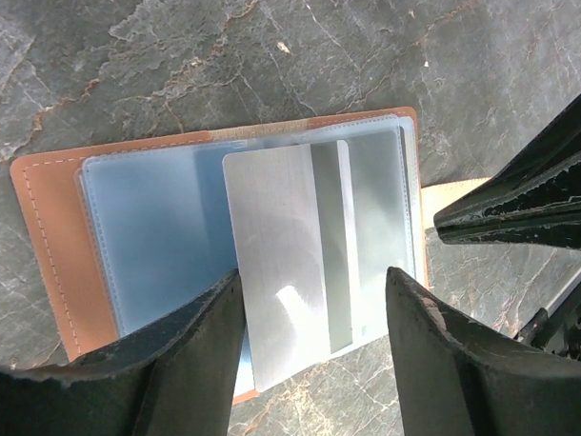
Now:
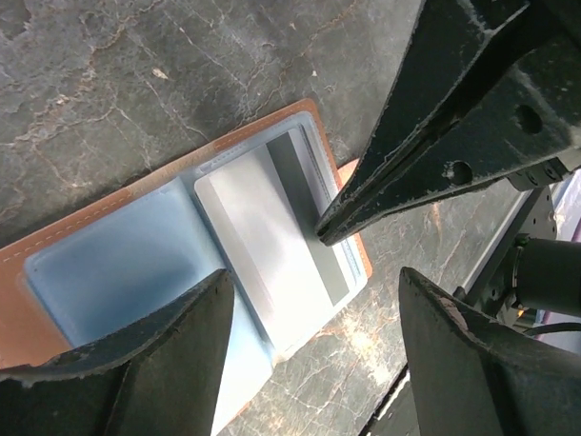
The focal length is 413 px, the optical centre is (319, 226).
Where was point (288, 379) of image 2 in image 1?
[359, 369]
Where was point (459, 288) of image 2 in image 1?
[542, 310]
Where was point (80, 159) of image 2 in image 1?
[203, 120]
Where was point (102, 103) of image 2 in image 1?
[229, 69]
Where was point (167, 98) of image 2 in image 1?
[286, 72]
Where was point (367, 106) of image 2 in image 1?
[473, 103]
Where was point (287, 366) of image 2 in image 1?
[360, 356]
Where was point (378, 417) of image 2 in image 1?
hidden
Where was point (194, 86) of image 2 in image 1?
[312, 63]
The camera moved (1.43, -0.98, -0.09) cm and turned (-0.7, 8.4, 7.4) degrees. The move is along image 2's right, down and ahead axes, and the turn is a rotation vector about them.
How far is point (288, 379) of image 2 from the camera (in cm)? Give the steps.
Same point in image 1: (359, 369)
Lens distortion: small
Corrected for the turn = (359, 369) rotated by (0.7, -8.4, -7.4) degrees = (316, 360)
Disparity in x = 316 - 288 = 28 px
Pixels from centre = 316 - 319 = -3 px
Depth = (focal length * move right - pixels from centre * move ahead) / disparity = (413 * 1.43 - (-3) * (-0.09)) / 28 = (590.59 - 0.27) / 28 = 590.32 / 28 = 21.1 cm
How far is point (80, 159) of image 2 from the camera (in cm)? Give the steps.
Same point in image 1: (203, 120)
Lens distortion: small
Corrected for the turn = (203, 120) rotated by (0.7, -8.4, -7.4) degrees = (120, 129)
Disparity in x = 120 - 80 = 40 px
Pixels from centre = 120 - 319 = -199 px
Depth = (focal length * move right - pixels from centre * move ahead) / disparity = (413 * 1.43 - (-199) * (-0.09)) / 40 = (590.59 - 17.91) / 40 = 572.68 / 40 = 14.3 cm
